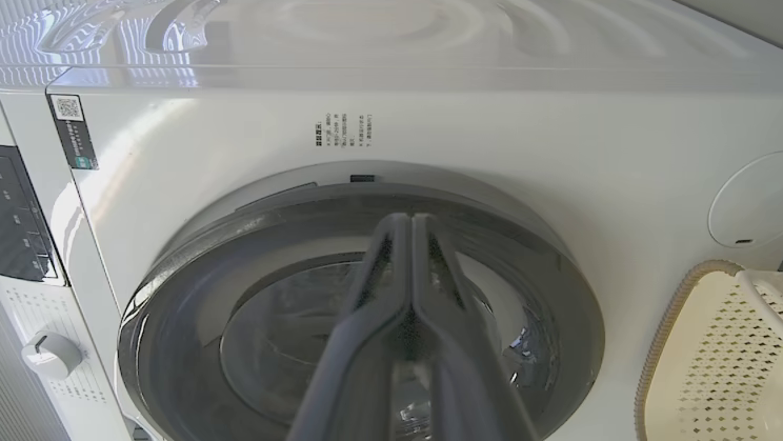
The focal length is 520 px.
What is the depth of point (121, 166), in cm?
40.9
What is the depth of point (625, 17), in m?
0.570
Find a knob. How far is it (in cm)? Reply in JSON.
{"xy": [52, 355], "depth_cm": 49.7}
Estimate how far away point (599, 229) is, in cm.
46.1
